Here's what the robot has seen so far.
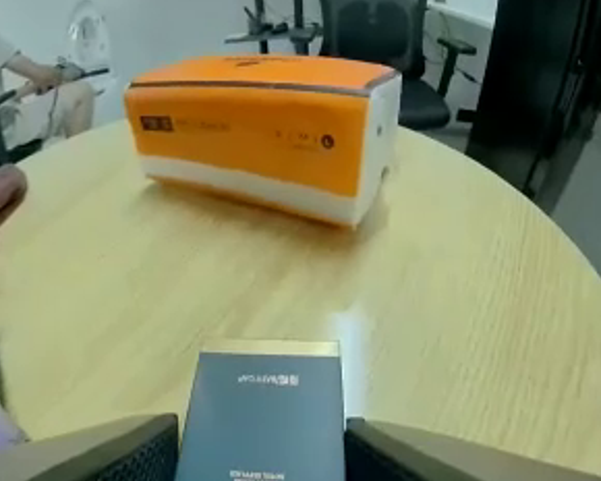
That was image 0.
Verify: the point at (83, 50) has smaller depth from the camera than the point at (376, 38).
No

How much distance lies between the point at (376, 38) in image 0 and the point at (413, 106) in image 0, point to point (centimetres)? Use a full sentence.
In the real scene, the point at (376, 38) in image 0 and the point at (413, 106) in image 0 are separated by 63cm, point to point.

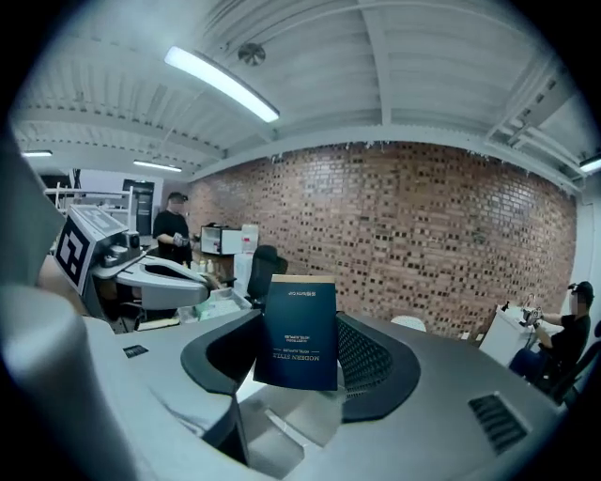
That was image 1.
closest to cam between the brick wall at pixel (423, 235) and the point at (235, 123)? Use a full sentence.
Of the two, the brick wall at pixel (423, 235) and the point at (235, 123), the one nearest the camera is the brick wall at pixel (423, 235).

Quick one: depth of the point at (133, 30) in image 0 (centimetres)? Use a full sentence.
The camera sees the point at (133, 30) in image 0 at a depth of 251cm.

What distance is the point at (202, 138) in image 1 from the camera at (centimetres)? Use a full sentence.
By my estimate, the point at (202, 138) in image 1 is 301cm from the camera.

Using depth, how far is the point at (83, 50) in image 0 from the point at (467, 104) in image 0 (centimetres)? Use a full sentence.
The Euclidean distance from the point at (83, 50) in image 0 to the point at (467, 104) in image 0 measures 363cm.

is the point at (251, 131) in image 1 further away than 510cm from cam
No

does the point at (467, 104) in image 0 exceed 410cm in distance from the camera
No

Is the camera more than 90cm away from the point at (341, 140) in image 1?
Yes

